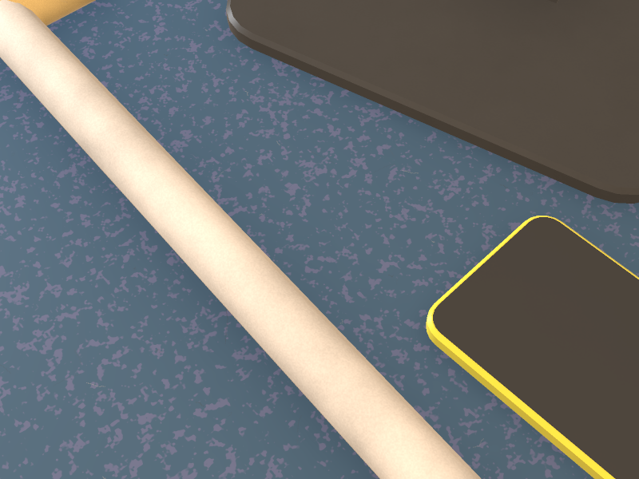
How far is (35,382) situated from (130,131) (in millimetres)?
107

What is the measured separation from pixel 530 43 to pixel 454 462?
0.695ft

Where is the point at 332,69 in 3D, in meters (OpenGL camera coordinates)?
(0.006, 0.076, -0.446)

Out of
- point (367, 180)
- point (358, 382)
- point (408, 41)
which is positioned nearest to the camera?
point (358, 382)

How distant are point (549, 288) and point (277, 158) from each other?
0.419 ft

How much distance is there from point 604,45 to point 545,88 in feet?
0.130

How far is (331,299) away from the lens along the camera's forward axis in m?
0.390

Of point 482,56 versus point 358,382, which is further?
point 482,56

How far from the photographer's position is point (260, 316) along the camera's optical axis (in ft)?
1.181

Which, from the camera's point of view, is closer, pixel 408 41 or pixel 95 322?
pixel 95 322

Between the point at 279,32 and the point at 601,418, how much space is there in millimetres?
224

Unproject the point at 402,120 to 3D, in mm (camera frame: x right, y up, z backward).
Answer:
(37, 52, -442)

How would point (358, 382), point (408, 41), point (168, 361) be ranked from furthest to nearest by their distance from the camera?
point (408, 41) > point (168, 361) > point (358, 382)

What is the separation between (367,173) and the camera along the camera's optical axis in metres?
0.425

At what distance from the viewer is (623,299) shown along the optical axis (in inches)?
14.97

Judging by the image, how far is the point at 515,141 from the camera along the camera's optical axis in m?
0.422

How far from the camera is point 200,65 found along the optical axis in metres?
0.461

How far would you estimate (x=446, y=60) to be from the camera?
44.8cm

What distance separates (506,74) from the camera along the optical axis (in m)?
0.443

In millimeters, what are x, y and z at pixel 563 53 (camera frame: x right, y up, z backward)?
(110, 84, -451)

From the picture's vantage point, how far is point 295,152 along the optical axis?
432mm

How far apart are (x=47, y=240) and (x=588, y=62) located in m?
0.247
